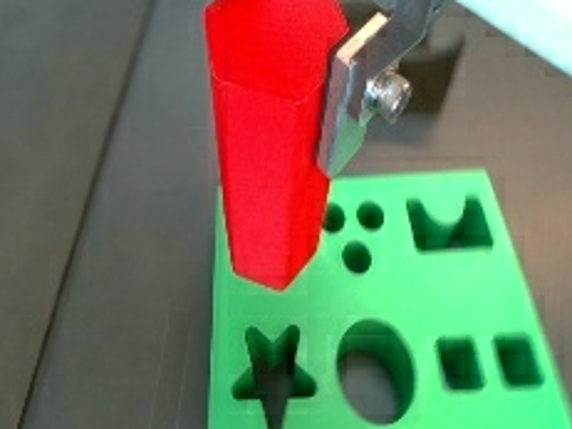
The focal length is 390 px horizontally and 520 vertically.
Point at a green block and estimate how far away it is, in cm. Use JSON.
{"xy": [412, 353], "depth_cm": 25.9}
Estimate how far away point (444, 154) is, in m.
0.393
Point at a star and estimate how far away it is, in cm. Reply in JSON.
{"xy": [276, 378], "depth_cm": 29.9}
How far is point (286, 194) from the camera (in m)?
0.139
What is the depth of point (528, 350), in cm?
26.1
